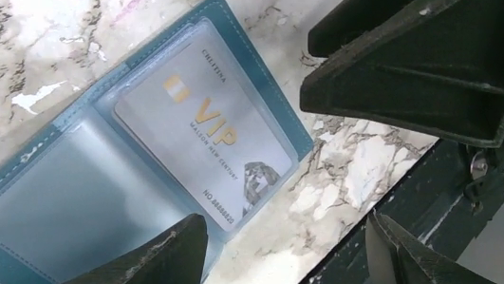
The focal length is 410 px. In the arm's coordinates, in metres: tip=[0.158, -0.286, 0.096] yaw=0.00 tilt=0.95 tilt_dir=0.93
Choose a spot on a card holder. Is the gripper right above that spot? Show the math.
Card holder: pixel (178, 142)
Where the gripper would land: (198, 191)
Error right in the picture ≈ -0.009 m
Error up in the picture ≈ 0.025 m
Picture right, in the arm's axes = (cos(yaw), sin(yaw)) = (cos(0.00), sin(0.00)) = (1.000, 0.000)
Picture up, in the arm's axes = (-sin(yaw), cos(yaw)) = (0.000, 1.000)
Move = error right × picture right + error up × picture up = -0.009 × (1.000, 0.000) + 0.025 × (0.000, 1.000) = (-0.009, 0.025) m
Target = tip + move = (0.158, -0.286) + (-0.009, 0.025) = (0.149, -0.261) m
Distance to move = √((-0.009)² + 0.025²) = 0.027 m
Lined up (within 0.02 m)? 0.027 ≥ 0.02, so no
